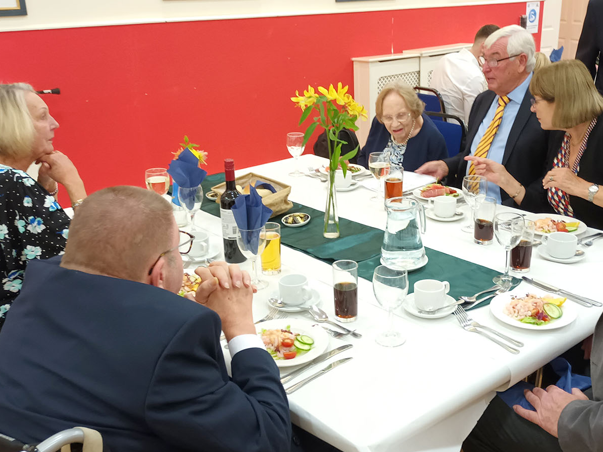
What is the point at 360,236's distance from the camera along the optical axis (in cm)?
226

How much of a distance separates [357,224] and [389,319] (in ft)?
2.54

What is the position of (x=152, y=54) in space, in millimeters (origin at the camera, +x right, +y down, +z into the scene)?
(-1032, -1191, 4434)

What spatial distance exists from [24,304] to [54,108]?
3197 millimetres

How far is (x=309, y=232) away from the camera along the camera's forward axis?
7.64 feet

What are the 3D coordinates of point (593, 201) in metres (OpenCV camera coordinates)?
(1.06, -0.09, 2.20)

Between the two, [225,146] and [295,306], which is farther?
[225,146]

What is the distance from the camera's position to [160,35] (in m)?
4.43

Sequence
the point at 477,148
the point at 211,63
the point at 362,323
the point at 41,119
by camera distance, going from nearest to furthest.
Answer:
the point at 362,323, the point at 41,119, the point at 477,148, the point at 211,63

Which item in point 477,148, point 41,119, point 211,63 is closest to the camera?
point 41,119

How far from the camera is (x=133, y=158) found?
4.56 m

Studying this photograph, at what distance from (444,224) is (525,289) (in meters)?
0.63

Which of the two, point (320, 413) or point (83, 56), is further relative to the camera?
point (83, 56)

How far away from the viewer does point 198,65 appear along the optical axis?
4.67 metres

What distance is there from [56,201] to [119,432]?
126cm

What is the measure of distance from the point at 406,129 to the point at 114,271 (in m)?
2.29

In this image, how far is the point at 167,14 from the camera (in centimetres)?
445

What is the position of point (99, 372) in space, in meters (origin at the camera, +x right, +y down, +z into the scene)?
(-0.35, 0.26, 1.11)

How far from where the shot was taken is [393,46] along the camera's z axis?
5831mm

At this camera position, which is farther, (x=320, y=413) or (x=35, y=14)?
(x=35, y=14)

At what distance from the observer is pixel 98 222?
1241 mm

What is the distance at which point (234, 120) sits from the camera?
498 cm

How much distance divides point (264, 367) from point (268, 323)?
331 millimetres
